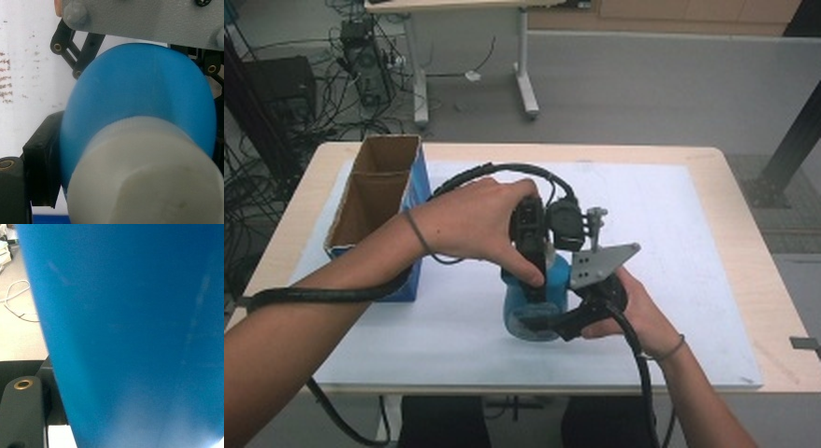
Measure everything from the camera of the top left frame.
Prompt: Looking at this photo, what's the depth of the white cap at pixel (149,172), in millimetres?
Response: approx. 51 millimetres

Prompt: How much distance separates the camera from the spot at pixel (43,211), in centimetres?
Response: approx. 33.1 centimetres

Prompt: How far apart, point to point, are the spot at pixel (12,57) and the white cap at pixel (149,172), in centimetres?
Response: approx. 29.1 centimetres

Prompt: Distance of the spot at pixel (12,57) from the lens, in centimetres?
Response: approx. 28.2 centimetres

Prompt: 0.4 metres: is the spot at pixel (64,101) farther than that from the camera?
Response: no

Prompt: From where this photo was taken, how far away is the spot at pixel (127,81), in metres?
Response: approx. 0.077 metres

